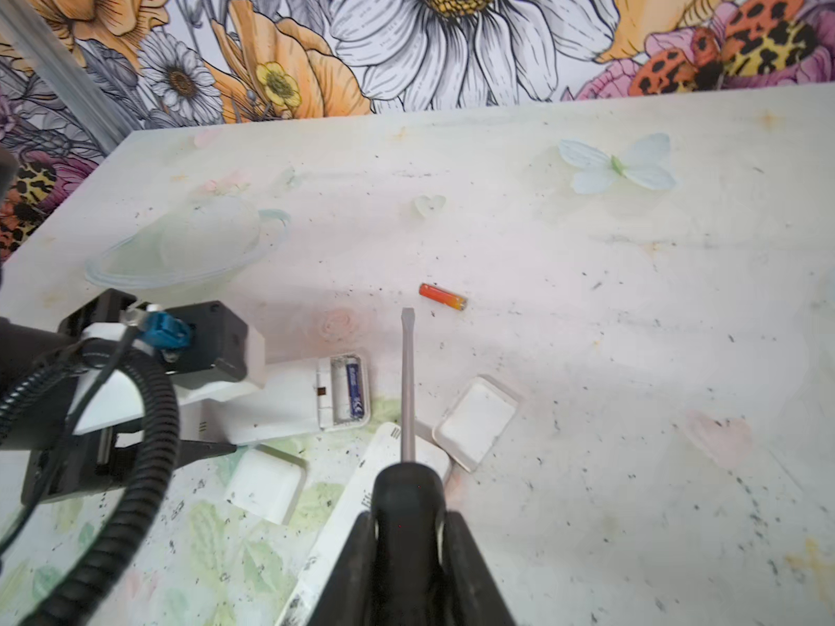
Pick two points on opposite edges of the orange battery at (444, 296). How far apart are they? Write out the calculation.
Actual size ≈ 4.4 cm
Opposite edges: (419, 287), (465, 305)
Size in pixels = √((465 - 419)² + (305 - 287)²) = 49 px
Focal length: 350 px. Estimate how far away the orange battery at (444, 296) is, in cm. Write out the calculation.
Distance = focal length × actual size / size in pixels = 350 × 4.4 / 49 = 31.4 cm
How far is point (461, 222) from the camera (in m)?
0.35
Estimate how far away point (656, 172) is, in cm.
33.3
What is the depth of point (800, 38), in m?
0.34
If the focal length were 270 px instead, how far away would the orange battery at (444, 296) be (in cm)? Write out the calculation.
Distance = focal length × actual size / size in pixels = 270 × 4.4 / 49 = 24.2 cm
